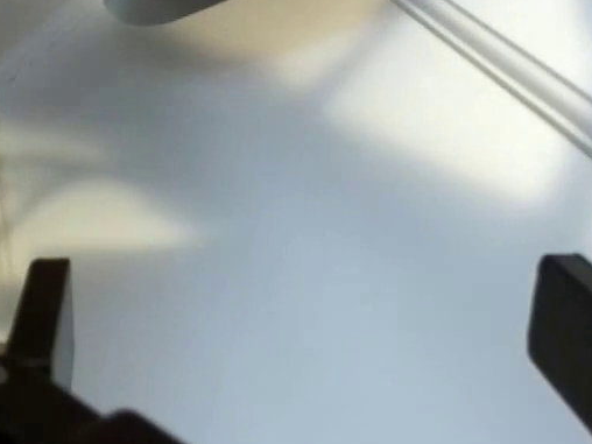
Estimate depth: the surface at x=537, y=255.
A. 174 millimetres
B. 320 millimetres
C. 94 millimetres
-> B.
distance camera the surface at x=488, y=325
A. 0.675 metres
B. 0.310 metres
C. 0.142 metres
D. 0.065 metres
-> B.
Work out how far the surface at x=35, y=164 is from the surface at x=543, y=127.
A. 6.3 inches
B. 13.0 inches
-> B.
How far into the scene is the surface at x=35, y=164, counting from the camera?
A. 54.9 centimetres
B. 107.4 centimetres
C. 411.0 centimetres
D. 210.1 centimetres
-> A.
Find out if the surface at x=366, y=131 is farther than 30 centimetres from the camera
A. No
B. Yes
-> B.
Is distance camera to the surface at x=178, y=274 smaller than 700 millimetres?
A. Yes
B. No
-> A.
